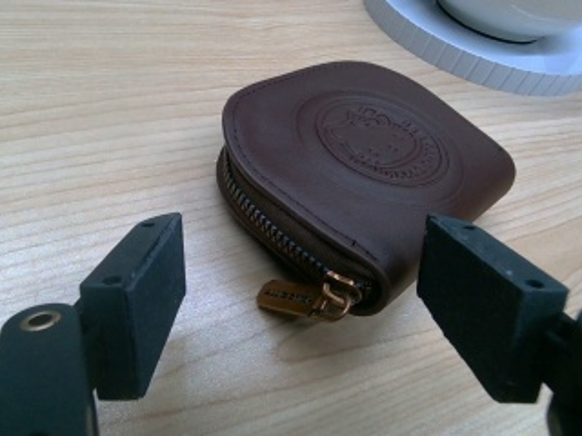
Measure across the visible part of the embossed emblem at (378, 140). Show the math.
True size ≈ 4.7 cm
Edge pixels: (319, 117), (444, 167)
Apparent size = √((444 − 319)² + (167 − 117)²) = 135 px
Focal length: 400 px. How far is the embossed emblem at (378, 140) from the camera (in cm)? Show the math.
Distance from the camera = focal length × true size ÷ apparent size = 400 × 4.7 ÷ 135 = 13.9 cm
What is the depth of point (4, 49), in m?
0.177
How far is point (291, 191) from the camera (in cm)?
11.5
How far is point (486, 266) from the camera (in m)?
0.074
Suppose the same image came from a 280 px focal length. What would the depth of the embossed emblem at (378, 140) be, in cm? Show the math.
Distance from the camera = focal length × true size ÷ apparent size = 280 × 4.7 ÷ 135 = 9.7 cm
